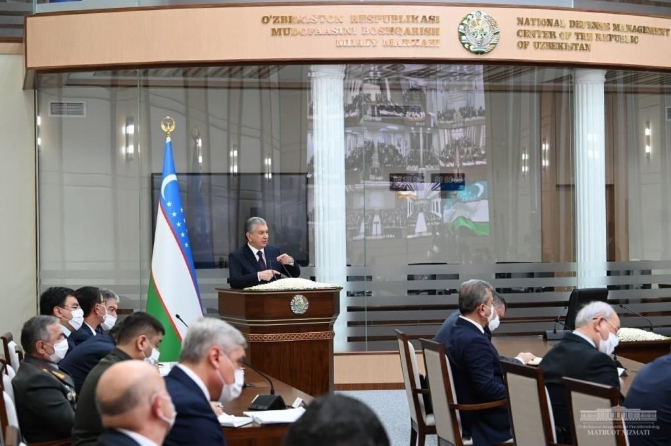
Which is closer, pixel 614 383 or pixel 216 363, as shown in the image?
pixel 216 363

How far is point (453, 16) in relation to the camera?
8.70m

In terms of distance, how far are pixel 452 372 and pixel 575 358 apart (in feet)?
3.12

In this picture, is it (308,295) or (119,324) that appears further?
(308,295)

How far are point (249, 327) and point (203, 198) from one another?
3.87m

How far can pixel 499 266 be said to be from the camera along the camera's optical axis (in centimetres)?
970

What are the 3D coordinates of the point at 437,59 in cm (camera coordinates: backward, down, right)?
(-877, -164, 102)

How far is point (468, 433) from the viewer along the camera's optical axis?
4.98 metres

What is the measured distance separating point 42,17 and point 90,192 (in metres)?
1.86

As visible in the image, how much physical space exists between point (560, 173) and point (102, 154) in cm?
510

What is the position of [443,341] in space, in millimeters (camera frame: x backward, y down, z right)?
(-5332, 723, 659)

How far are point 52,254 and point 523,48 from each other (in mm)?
5326

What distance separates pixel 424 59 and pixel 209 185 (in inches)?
110

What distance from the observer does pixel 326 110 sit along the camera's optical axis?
30.6 ft

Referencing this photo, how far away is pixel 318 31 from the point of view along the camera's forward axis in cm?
858

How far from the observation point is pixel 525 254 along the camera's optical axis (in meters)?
10.2

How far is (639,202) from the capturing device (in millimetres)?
10453

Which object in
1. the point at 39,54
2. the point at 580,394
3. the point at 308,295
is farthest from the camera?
the point at 39,54

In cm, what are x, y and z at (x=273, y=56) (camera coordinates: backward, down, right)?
(-857, -163, -60)

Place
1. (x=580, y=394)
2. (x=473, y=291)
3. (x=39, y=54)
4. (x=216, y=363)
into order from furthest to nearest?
(x=39, y=54), (x=473, y=291), (x=580, y=394), (x=216, y=363)

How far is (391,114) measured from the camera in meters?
9.62

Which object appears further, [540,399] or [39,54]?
[39,54]

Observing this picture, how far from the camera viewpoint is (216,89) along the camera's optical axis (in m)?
9.57
